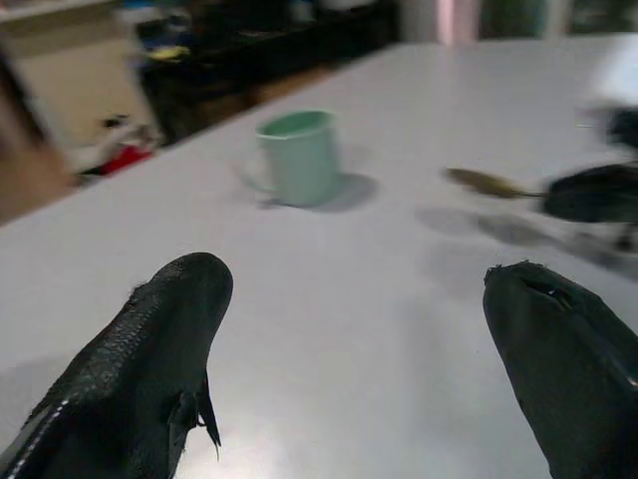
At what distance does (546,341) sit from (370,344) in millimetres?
194

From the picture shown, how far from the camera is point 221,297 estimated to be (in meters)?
0.093

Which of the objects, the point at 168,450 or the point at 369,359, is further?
the point at 369,359

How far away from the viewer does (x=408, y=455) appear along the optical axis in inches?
7.96

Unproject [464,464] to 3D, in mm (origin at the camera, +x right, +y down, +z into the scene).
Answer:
(67, 107, 193)

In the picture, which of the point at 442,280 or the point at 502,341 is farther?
the point at 442,280

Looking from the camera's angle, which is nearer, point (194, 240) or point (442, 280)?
point (442, 280)

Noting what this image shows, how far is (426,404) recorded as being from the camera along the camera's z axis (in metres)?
0.223

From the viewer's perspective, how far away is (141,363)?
0.203 ft

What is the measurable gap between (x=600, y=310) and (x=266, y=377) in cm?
21.7

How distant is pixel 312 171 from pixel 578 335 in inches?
13.92

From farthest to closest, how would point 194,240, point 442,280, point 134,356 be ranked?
1. point 194,240
2. point 442,280
3. point 134,356

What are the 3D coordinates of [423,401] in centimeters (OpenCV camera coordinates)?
(5.5, 8.9, 22.5)

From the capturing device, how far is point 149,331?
6.5cm

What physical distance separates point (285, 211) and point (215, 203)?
0.094 m

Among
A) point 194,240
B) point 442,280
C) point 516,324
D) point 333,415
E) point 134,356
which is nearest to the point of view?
point 134,356

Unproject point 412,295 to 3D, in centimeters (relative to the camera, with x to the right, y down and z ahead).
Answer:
(6.3, 3.9, 29.2)

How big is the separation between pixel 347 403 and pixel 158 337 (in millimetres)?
188

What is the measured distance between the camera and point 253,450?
217mm

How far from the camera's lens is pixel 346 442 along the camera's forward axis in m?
0.213

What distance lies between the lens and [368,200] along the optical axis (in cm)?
41.4

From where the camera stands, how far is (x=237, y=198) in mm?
467

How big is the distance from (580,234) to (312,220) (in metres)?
0.228
